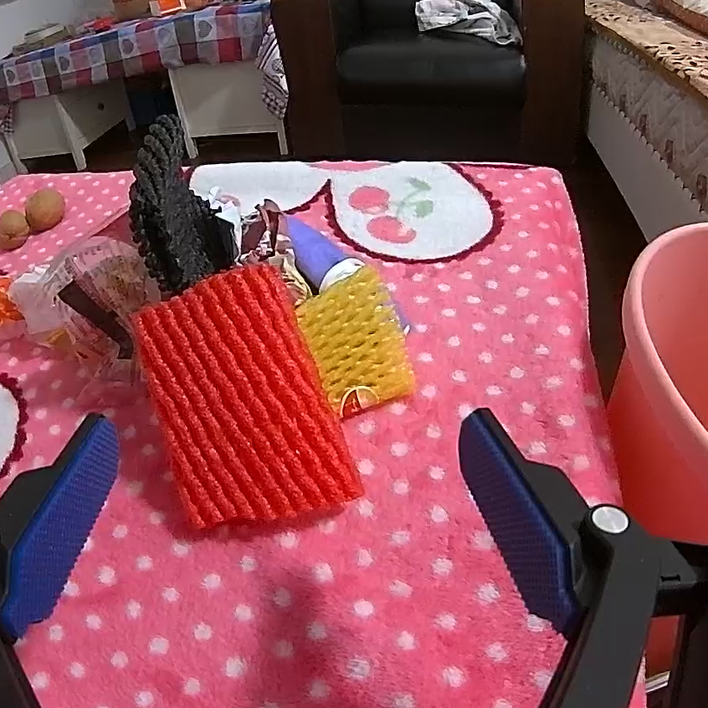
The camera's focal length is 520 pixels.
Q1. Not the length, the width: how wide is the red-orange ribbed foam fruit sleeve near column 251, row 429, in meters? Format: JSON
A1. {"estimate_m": 0.060}

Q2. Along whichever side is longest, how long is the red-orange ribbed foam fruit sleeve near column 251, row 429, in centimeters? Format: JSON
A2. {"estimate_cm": 8.9}

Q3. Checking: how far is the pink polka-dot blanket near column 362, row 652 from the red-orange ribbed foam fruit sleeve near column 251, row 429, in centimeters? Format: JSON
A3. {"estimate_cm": 8.5}

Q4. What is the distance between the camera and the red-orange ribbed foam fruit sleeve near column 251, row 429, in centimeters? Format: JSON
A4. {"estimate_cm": 17.2}

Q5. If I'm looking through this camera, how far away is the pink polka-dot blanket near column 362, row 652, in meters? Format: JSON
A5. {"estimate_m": 0.130}

